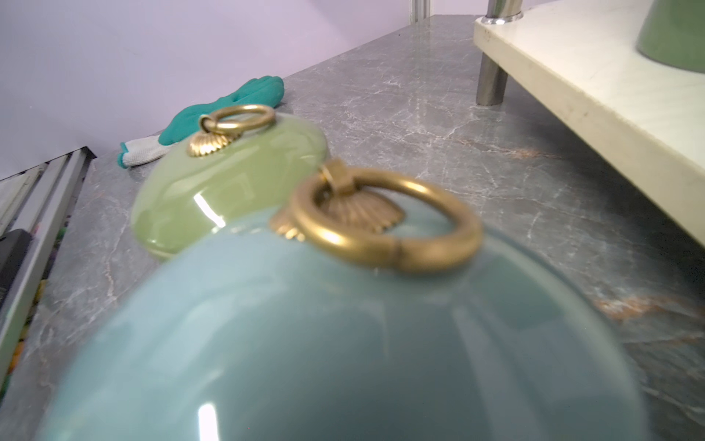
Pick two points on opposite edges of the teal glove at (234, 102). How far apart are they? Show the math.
Real size ≈ 16.5 cm
Opposite edges: (165, 128), (283, 85)
Size in the image = sqrt((283 - 165)^2 + (128 - 85)^2) = 126 px
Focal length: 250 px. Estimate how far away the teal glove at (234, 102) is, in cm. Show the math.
Distance from the camera = focal length * real size / size in the image = 250 * 16.5 / 126 = 32.7 cm
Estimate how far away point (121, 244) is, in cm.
20.7
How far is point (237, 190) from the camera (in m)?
0.078
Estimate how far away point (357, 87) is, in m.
0.347
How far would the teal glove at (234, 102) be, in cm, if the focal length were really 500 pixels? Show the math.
Distance from the camera = focal length * real size / size in the image = 500 * 16.5 / 126 = 65.5 cm
